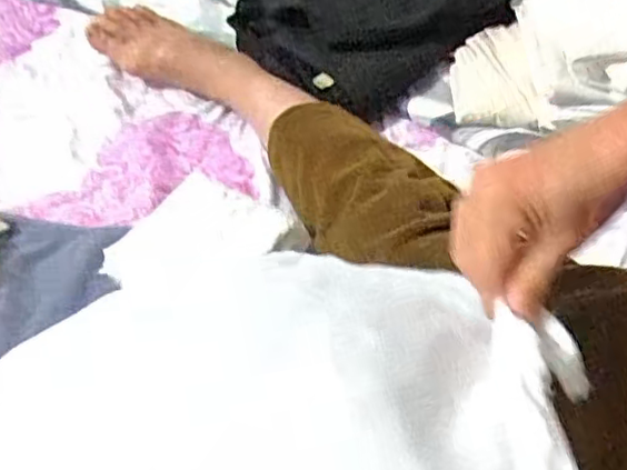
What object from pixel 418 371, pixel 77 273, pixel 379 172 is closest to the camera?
pixel 418 371

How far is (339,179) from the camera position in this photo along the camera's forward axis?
0.626 metres

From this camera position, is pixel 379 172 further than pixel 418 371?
Yes

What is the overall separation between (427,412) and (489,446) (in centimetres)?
3.4

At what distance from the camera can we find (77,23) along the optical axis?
94.6 centimetres

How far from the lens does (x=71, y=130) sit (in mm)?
839

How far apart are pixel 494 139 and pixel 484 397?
0.417 m

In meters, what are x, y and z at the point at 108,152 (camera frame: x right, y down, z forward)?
(-0.217, -0.089, 0.820)

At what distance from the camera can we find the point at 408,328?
0.390 m

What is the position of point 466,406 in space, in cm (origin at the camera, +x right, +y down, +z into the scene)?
(7.6, 8.4, 34.6)

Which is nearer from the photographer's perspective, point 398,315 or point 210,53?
point 398,315

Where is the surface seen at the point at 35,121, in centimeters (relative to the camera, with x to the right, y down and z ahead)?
(-30.8, -12.9, 86.7)

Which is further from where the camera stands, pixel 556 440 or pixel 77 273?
pixel 77 273

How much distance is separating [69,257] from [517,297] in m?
0.487

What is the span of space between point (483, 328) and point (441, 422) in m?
0.083

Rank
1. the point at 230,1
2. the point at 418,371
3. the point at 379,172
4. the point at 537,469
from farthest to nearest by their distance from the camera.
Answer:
the point at 230,1 → the point at 379,172 → the point at 418,371 → the point at 537,469

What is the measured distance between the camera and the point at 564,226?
365mm

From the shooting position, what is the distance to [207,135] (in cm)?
82.2

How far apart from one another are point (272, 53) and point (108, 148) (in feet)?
0.684

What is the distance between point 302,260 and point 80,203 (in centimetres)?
37.9

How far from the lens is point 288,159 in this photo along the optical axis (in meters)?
0.721

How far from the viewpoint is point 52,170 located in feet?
2.671

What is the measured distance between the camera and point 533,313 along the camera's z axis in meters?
0.378
